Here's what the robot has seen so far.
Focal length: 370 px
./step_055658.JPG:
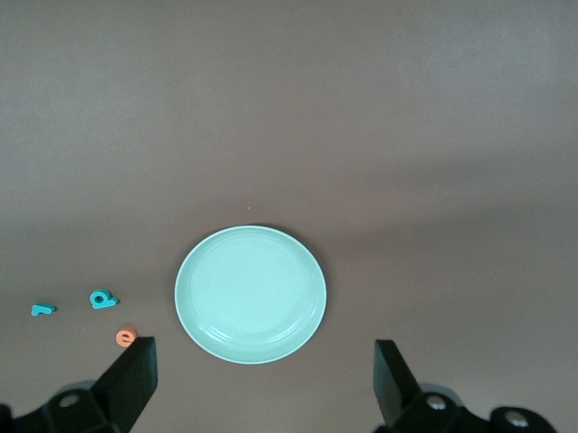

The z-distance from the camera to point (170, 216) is 48.5 cm.
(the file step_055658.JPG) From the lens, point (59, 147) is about 46.0 cm away.
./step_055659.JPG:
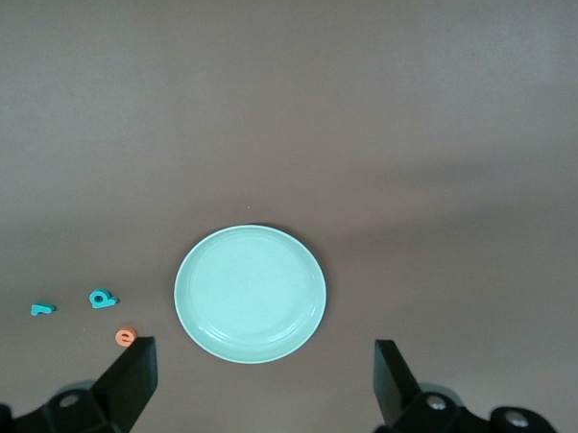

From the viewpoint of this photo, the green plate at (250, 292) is 51.1 cm away.
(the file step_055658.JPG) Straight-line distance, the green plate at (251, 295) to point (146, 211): 17.8 cm.
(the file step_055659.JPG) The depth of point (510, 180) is 48.3 cm.
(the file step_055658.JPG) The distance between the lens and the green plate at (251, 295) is 51.2 cm.
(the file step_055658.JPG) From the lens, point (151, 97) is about 44.8 cm away.
